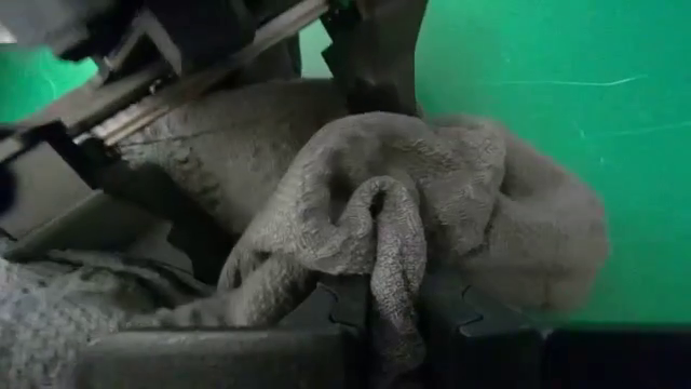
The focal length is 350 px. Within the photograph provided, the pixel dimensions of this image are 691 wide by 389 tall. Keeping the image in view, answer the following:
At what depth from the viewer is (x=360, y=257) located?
0.086m

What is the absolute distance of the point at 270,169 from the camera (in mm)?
114

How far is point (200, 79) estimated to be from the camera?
0.345 feet

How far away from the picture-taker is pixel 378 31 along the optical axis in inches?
4.63

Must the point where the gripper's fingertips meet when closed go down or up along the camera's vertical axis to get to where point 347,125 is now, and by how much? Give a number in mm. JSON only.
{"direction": "up", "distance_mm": 39}

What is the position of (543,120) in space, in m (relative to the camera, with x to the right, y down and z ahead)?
(0.084, -0.034, 0.150)

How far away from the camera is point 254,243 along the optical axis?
0.098m

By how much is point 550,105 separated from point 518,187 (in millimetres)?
56

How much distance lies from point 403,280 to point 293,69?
0.091 m

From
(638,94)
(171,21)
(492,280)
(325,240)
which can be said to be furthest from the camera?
(638,94)

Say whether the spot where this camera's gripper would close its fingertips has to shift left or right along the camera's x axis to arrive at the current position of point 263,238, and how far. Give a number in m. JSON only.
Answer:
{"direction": "left", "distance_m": 0.033}

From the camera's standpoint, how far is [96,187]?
0.097 meters

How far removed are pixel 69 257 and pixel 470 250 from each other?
0.116 m

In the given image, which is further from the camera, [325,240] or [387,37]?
[387,37]

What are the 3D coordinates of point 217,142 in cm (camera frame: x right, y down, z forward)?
(-4.2, -1.8, 11.2)

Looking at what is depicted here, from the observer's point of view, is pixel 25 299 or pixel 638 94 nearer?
pixel 25 299

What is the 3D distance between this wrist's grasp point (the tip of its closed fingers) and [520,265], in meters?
0.045

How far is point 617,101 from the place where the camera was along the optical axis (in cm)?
14.6

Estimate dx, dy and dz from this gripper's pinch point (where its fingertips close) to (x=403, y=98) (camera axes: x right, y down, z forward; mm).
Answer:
(9, -55, 16)

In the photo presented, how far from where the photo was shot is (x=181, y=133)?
110 millimetres

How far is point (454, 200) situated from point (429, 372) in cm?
4.7

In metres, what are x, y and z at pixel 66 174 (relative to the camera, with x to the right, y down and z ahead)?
(-0.075, -0.006, 0.092)

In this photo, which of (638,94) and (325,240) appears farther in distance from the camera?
(638,94)

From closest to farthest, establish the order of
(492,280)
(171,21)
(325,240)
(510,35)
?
(171,21) < (325,240) < (492,280) < (510,35)

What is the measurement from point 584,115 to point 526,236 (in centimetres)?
7.4

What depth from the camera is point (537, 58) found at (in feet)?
0.532
